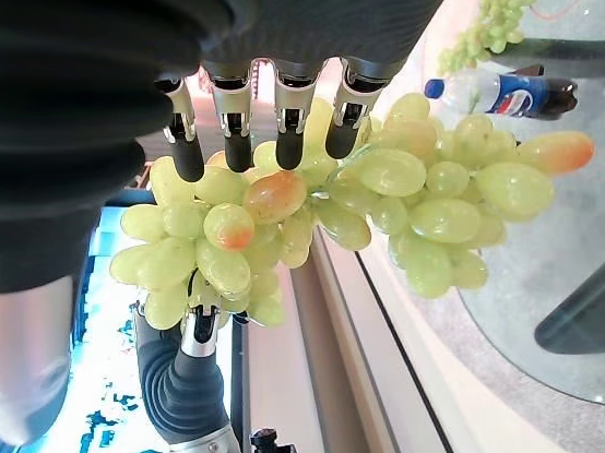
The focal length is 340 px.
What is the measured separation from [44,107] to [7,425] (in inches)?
2.14

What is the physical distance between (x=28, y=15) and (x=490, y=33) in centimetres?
78.6

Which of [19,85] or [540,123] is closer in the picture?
[19,85]

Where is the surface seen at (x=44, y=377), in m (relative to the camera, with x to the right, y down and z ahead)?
(-0.046, 0.027, 0.056)

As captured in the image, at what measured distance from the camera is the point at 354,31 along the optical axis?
0.086m

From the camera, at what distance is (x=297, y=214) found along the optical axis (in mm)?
154

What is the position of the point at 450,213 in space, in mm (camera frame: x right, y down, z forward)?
(51, -4, 128)

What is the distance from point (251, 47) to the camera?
0.290 ft

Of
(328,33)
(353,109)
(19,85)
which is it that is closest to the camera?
(19,85)

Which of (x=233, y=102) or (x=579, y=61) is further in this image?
(x=579, y=61)

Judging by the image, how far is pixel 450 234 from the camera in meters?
0.129

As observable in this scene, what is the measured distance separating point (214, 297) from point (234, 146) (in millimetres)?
74

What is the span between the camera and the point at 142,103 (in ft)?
0.202

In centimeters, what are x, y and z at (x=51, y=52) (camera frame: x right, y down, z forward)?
(-3.4, -2.3, 4.5)

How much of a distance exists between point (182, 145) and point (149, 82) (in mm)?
72

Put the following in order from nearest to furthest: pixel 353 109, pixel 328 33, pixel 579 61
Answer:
1. pixel 328 33
2. pixel 353 109
3. pixel 579 61

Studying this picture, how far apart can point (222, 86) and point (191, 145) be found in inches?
1.21

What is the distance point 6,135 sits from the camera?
0.140 ft

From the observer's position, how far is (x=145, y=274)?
5.75 inches

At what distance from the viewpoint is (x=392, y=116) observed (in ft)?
0.527

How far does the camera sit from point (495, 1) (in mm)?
659

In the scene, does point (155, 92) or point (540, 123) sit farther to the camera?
point (540, 123)

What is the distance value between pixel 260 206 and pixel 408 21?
86mm
